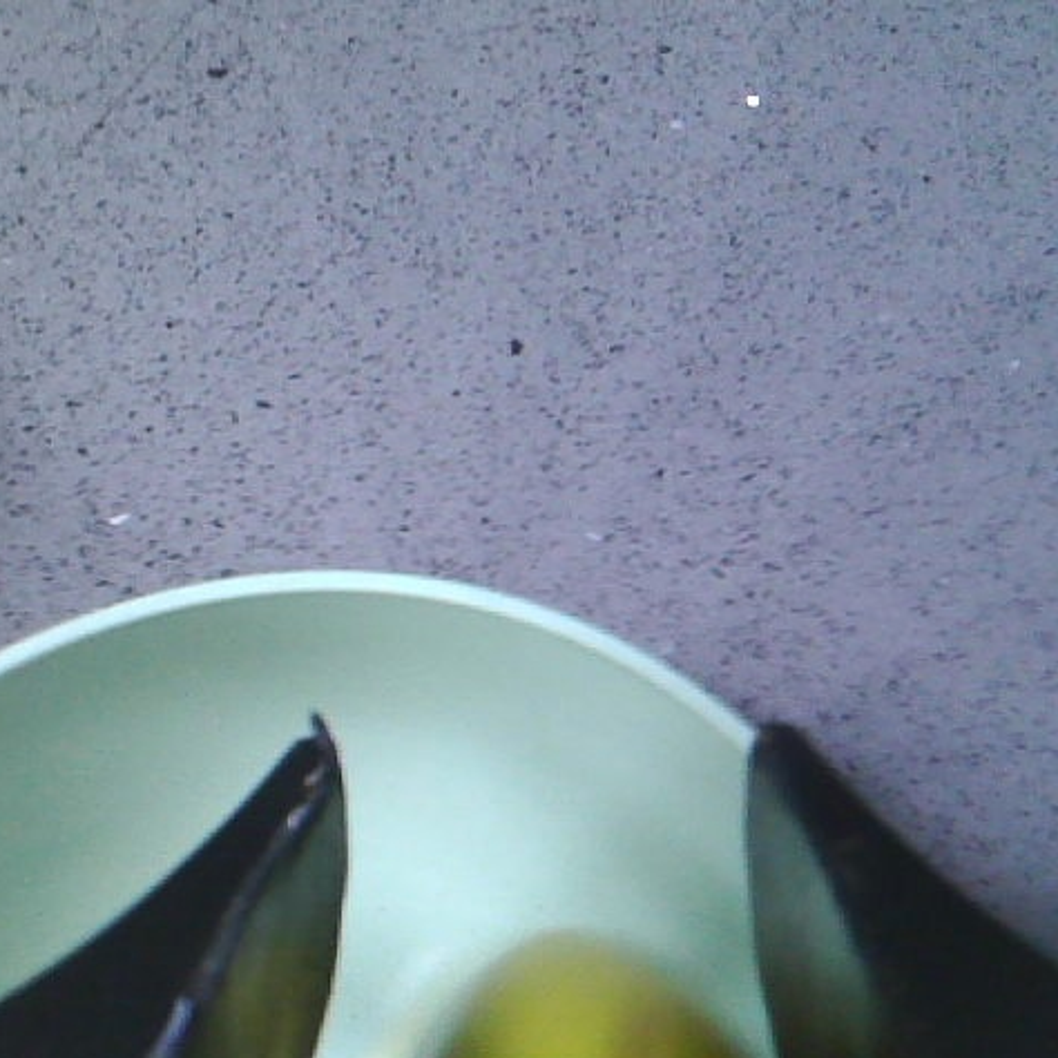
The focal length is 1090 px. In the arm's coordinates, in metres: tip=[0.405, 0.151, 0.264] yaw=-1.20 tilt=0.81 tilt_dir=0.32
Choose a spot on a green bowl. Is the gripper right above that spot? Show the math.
Green bowl: at (541, 780)
Where the gripper would land: (513, 922)
Offset right in the picture: about 0.006 m
Offset up in the picture: about 0.023 m
Picture right, in the arm's axes = (cos(yaw), sin(yaw)) = (cos(-1.20), sin(-1.20)) = (0.362, -0.932)
Picture up, in the arm's axes = (-sin(yaw), cos(yaw)) = (0.932, 0.362)
Move = offset right * picture right + offset up * picture up = 0.006 * (0.362, -0.932) + 0.023 * (0.932, 0.362) = (0.024, 0.003) m
New position = tip + move = (0.405, 0.151) + (0.024, 0.003) = (0.429, 0.154) m
Length of the move = sqrt(0.024^2 + 0.003^2) = 0.024 m
Lined up (within 0.02 m)? 0.024 >= 0.02, so no
